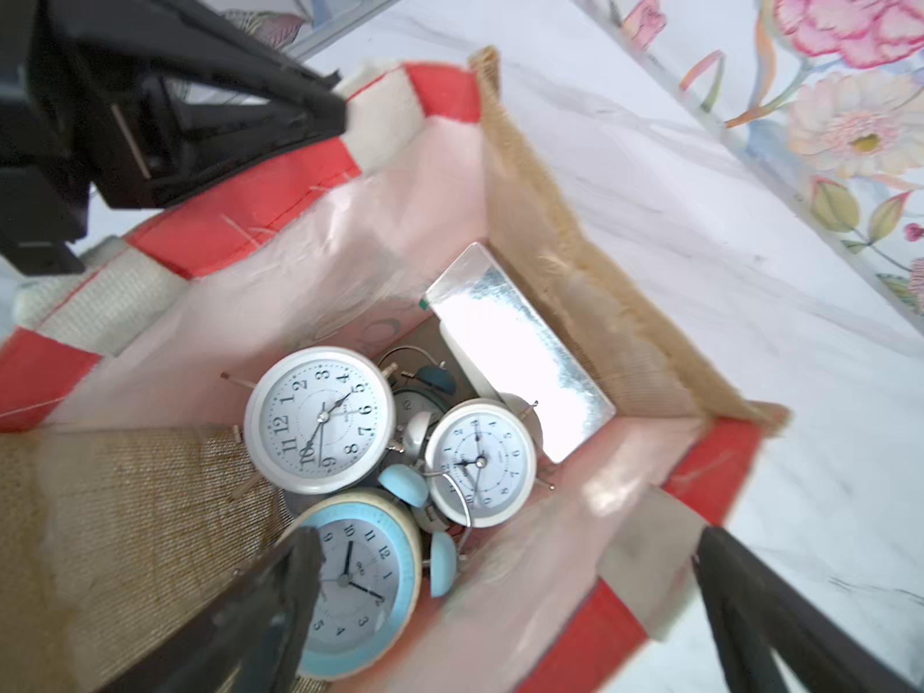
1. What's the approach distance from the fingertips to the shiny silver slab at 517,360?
19.4 centimetres
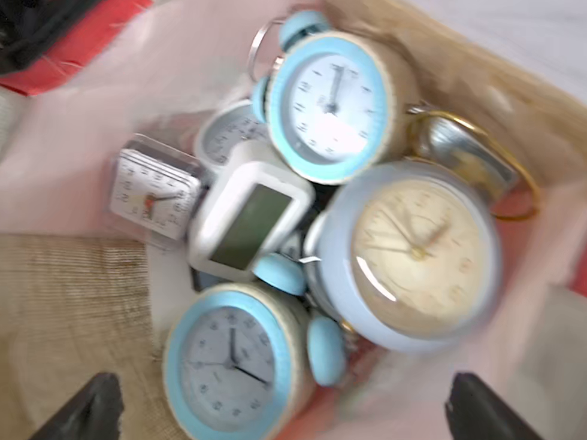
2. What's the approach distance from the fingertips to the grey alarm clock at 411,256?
8.8 centimetres
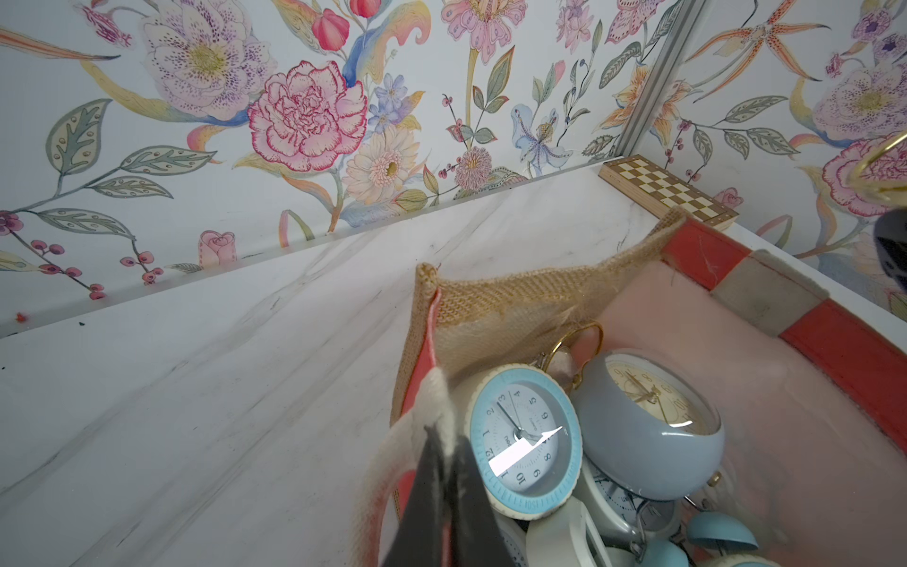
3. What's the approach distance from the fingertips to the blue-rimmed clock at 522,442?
6.7 centimetres
